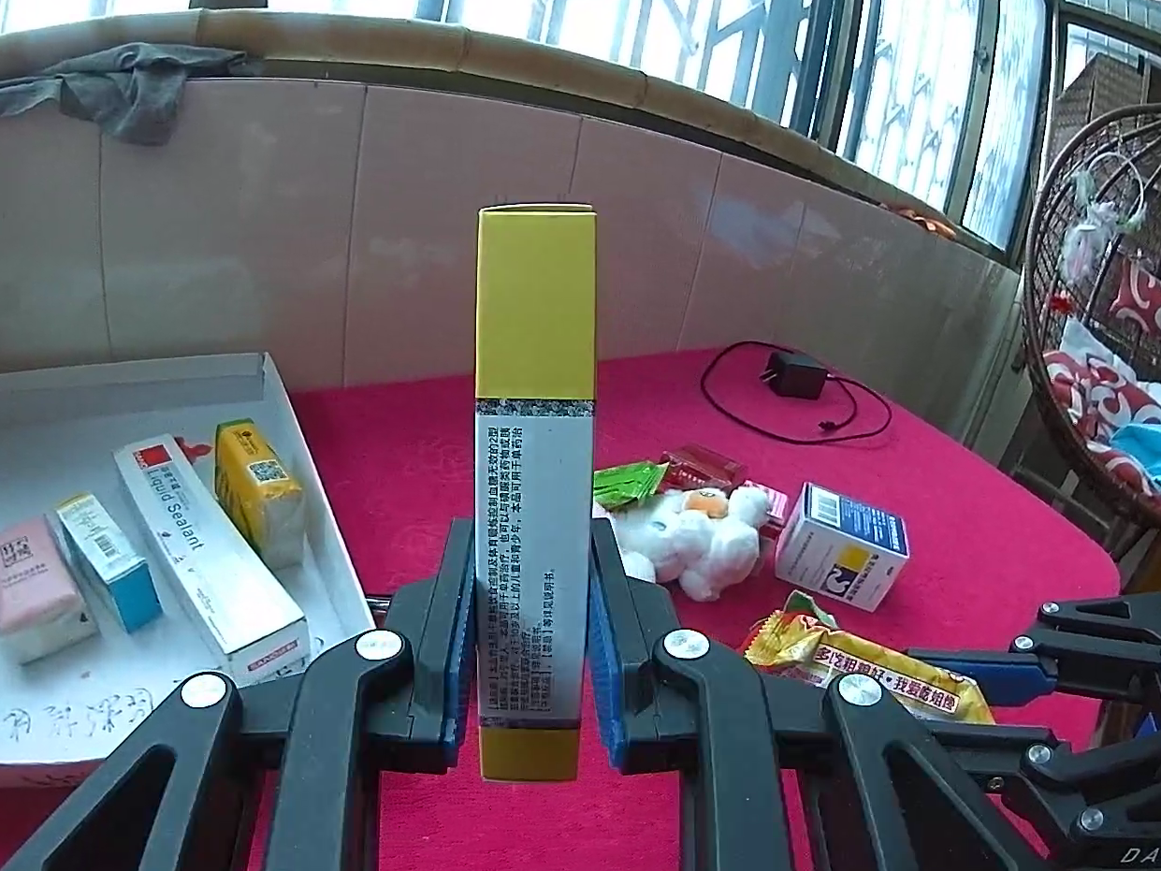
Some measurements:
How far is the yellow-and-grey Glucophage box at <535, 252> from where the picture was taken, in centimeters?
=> Seen from the camera, the yellow-and-grey Glucophage box at <535, 252> lies at a depth of 9.7 centimeters.
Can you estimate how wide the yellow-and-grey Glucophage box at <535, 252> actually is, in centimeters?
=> The width of the yellow-and-grey Glucophage box at <535, 252> is 2.0 centimeters.
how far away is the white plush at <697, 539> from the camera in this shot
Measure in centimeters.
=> The distance from the camera to the white plush at <697, 539> is 29.6 centimeters.
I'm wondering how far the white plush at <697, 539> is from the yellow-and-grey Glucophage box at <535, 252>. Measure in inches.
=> The estimated distance from the white plush at <697, 539> to the yellow-and-grey Glucophage box at <535, 252> is 9.5 inches.
